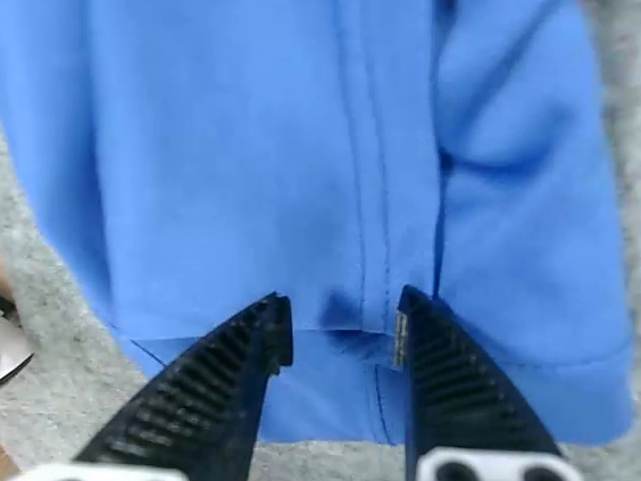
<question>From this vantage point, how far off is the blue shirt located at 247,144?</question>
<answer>Somewhere near 4.8in.</answer>
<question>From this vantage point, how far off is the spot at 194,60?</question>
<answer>Somewhere near 4.6in.</answer>
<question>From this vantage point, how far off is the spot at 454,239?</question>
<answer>Somewhere near 4.5in.</answer>
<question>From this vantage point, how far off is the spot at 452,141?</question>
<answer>Somewhere near 4.0in.</answer>
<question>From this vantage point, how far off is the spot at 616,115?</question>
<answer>Somewhere near 4.0in.</answer>
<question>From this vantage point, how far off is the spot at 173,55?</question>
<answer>Somewhere near 4.6in.</answer>
